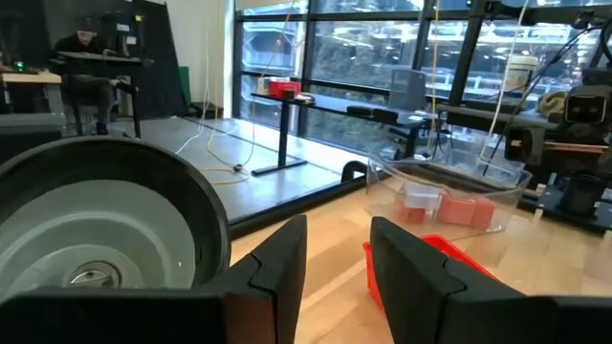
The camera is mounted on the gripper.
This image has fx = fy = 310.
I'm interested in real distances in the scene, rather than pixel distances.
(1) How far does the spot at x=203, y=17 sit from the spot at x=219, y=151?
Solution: Around 2.72m
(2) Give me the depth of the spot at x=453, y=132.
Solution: Around 1.34m
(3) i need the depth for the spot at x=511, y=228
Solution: Around 0.56m
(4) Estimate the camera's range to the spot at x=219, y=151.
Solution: Around 3.75m
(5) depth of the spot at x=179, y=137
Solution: Around 4.17m
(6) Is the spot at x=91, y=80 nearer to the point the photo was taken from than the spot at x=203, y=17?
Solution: Yes
